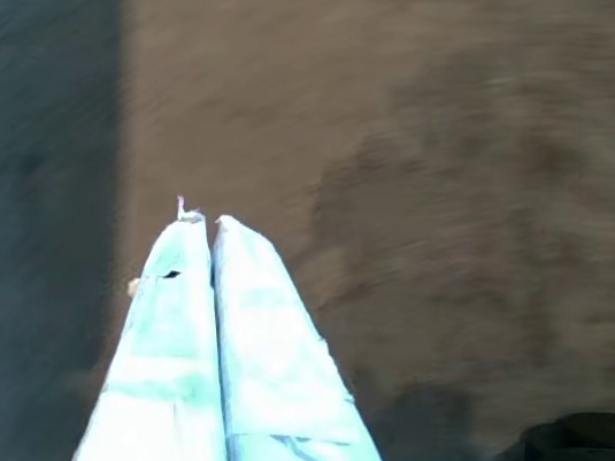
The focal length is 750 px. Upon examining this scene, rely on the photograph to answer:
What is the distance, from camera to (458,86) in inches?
23.70

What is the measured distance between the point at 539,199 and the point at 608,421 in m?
0.172

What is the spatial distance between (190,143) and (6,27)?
164 millimetres

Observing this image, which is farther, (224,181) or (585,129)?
(585,129)

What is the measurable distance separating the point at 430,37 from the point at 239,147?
16.2cm

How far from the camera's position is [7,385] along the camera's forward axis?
21.63 inches

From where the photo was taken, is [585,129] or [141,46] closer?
[141,46]

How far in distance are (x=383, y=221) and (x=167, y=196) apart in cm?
16.6

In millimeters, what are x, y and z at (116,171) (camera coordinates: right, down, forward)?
(-146, -45, 558)

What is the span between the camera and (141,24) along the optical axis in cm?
55.6

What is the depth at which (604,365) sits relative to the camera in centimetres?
63.6

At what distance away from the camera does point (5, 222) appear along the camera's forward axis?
544 millimetres

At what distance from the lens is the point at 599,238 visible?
62.9cm

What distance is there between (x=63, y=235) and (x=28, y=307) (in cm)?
6.4

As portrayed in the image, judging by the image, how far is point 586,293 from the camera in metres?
0.630

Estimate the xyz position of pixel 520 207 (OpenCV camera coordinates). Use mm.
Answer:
(155, -16, 616)

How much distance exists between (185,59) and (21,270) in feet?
0.671

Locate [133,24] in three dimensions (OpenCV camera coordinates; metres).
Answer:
(-0.130, -0.154, 0.555)

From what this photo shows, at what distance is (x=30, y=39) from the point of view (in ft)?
1.776

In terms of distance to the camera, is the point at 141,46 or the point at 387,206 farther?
the point at 387,206

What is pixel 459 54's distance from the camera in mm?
601
